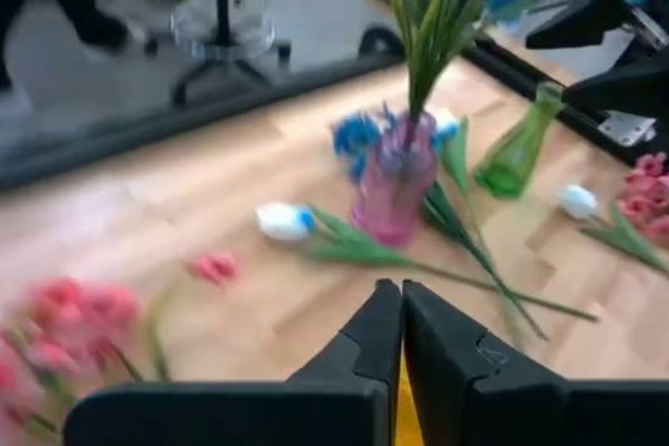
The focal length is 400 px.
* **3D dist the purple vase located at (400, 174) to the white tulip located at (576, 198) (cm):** 25.4
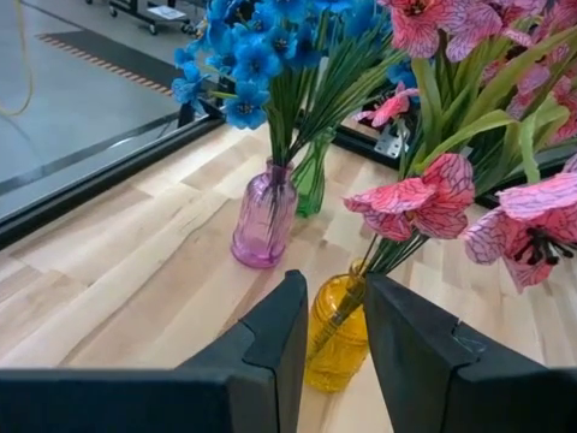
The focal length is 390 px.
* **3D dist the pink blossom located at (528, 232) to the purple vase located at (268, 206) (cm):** 34.7
